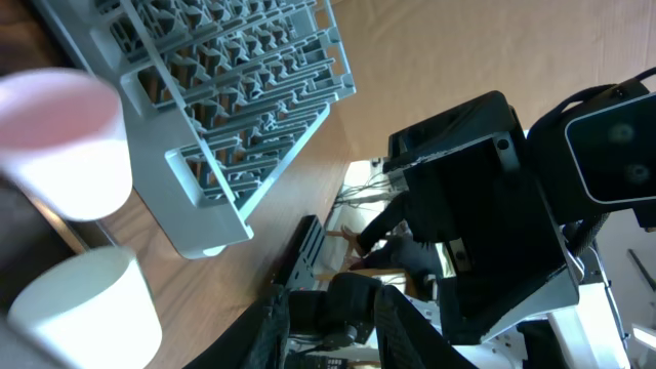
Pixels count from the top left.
Which is the far one, point [565, 171] or point [120, 289]?
point [120, 289]

Which is the far one, point [365, 77] or point [310, 273]?
point [365, 77]

Which is the far one, point [504, 211] or point [234, 163]?
point [234, 163]

How far does point [55, 33] lie from the point of view of this shot? Measure in cm. Round it.
27 centimetres

